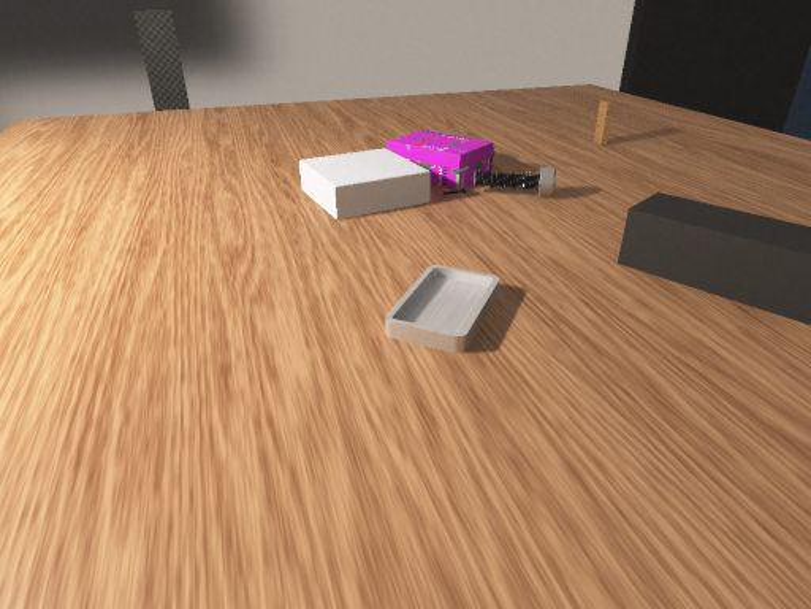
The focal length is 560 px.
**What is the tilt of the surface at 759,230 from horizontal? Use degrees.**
roughly 0 deg

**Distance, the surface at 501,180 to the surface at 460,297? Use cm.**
roughly 24.2 centimeters

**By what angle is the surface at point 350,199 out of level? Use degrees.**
roughly 90 deg

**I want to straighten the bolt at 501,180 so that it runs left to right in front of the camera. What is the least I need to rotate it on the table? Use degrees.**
roughly 10 deg

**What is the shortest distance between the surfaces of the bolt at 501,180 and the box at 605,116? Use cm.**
roughly 23.1 centimeters

